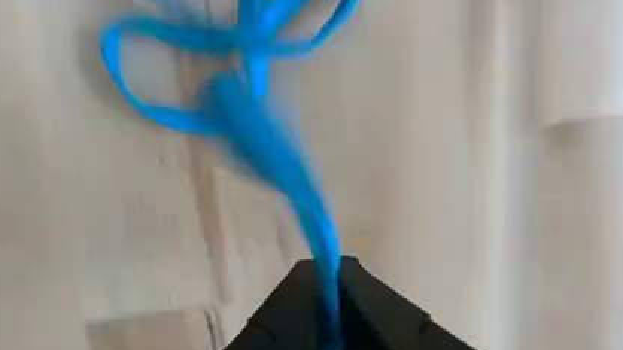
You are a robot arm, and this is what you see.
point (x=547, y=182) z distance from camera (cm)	15.0
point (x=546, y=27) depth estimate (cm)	14.0
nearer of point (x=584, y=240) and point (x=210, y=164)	point (x=210, y=164)
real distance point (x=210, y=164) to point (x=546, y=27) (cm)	10.0
